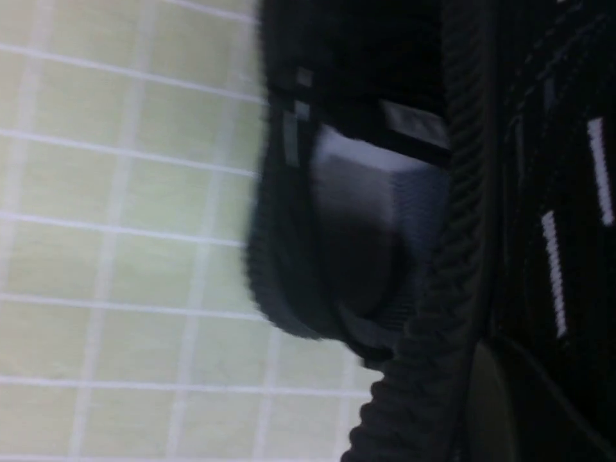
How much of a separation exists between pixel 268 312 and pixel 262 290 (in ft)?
0.046

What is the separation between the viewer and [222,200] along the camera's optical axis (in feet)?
1.027

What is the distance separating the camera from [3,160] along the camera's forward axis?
28.1 cm

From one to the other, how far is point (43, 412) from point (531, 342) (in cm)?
26.9

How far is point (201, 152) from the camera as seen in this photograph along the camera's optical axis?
307mm

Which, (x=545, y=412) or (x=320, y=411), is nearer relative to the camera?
(x=545, y=412)

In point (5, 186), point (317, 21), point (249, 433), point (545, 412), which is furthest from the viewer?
point (249, 433)

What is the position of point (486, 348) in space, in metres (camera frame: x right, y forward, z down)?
(0.033, 0.109, 0.022)

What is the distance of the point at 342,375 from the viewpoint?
1.125 ft

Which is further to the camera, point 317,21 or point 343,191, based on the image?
point 343,191

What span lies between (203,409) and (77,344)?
0.251ft

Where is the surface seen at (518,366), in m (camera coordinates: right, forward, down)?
(0.036, 0.102, 0.024)

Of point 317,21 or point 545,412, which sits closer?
point 545,412

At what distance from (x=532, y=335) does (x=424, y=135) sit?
153 mm

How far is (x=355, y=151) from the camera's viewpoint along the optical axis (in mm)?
296

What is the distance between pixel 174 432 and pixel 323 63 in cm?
21.1

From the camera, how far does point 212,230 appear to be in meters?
0.313

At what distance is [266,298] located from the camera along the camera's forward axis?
11.88 inches

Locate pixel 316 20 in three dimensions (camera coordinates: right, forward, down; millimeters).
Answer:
(4, 255, -92)

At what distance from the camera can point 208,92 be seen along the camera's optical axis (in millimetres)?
305

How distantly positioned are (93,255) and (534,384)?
0.817 ft

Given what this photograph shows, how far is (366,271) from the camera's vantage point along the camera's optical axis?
0.302m

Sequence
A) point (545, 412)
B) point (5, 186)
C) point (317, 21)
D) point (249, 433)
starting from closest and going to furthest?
point (545, 412) → point (317, 21) → point (5, 186) → point (249, 433)
